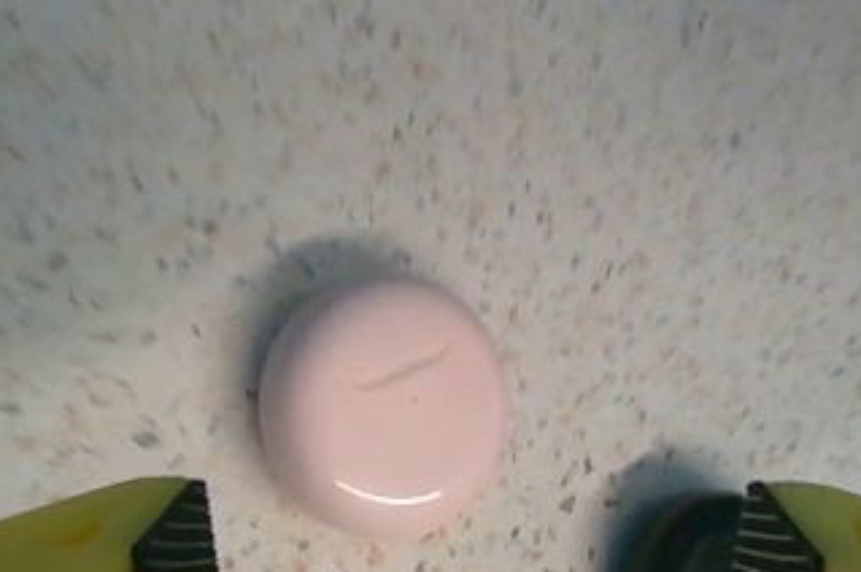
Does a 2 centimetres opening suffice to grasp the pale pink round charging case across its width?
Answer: no
